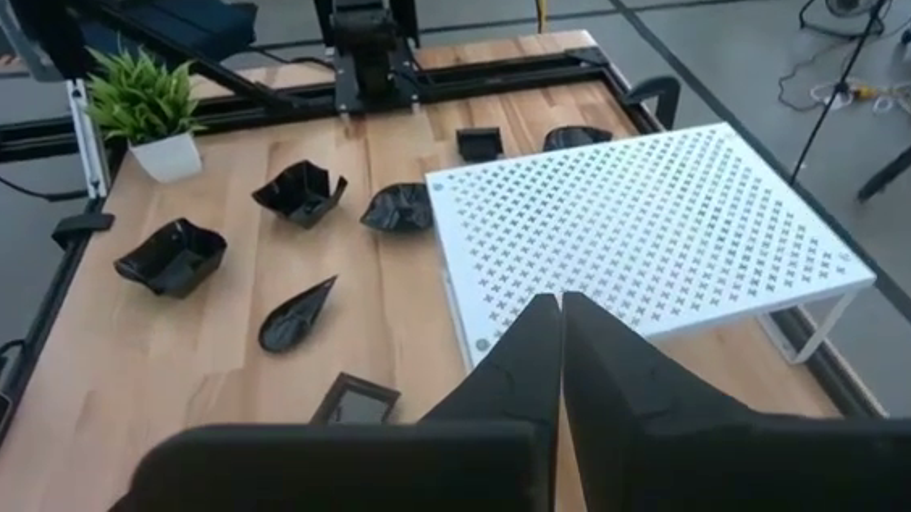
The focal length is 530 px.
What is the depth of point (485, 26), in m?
2.82
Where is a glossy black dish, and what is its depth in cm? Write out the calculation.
Pixel: (291, 320)
Edges: (263, 349), (335, 277)
Span in the image = √((335 − 263)² + (349 − 277)²) = 102 px
Real span ≈ 9.4 cm
Distance from the camera = focal length × real span ÷ span in the image = 530 × 9.4 ÷ 102 = 48.8 cm
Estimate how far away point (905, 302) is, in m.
1.56
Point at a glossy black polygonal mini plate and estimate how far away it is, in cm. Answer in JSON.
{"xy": [176, 259], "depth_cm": 54.9}
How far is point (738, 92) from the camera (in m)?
2.39
